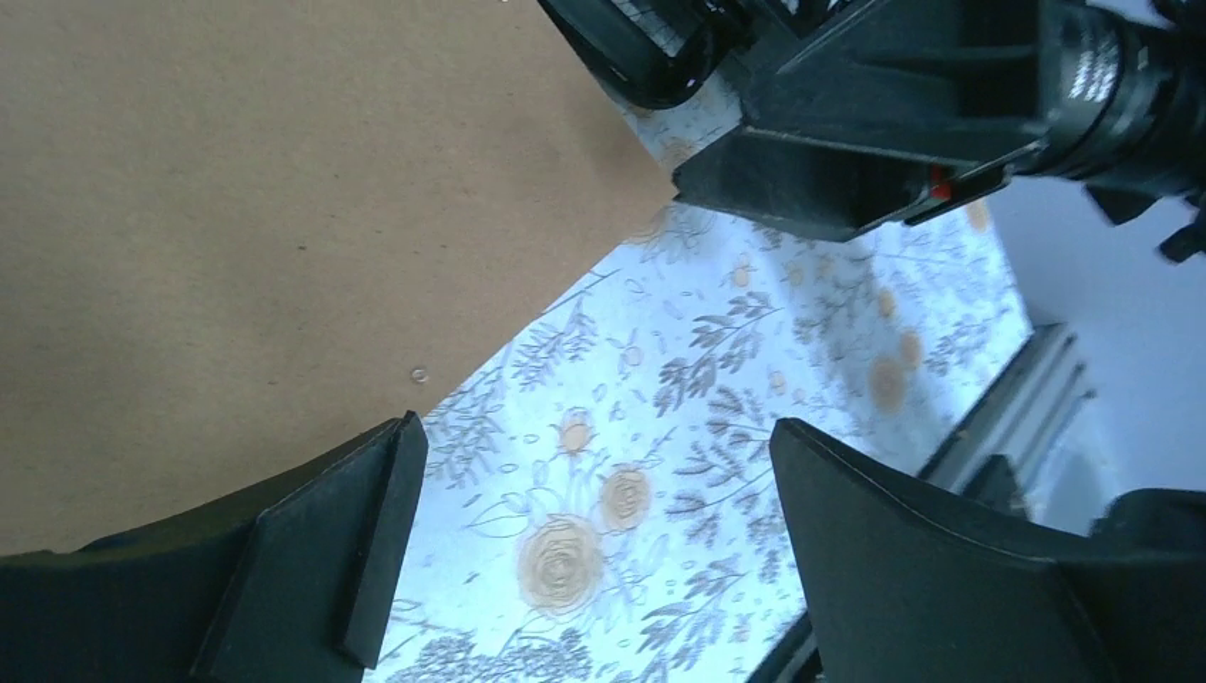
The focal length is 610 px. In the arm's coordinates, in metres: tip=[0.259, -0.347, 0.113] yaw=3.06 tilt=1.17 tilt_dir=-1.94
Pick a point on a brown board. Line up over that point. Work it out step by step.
Brown board: at (320, 181)
Going straight down, the gripper lands at: (449, 441)
Error right in the picture ≈ -0.055 m
Error up in the picture ≈ 0.090 m
Picture right, in the arm's axes = (cos(yaw), sin(yaw)) = (cos(3.06), sin(3.06)) = (-0.997, 0.082)
Picture up, in the arm's axes = (-sin(yaw), cos(yaw)) = (-0.082, -0.997)
Move = error right * picture right + error up * picture up = -0.055 * (-0.997, 0.082) + 0.090 * (-0.082, -0.997) = (0.047, -0.094) m
Target = tip + move = (0.259, -0.347) + (0.047, -0.094) = (0.306, -0.441) m
Distance to move = sqrt(0.047^2 + (-0.094)^2) = 0.105 m
Lined up before the move (within 0.02 m)? 0.105 >= 0.02, so no
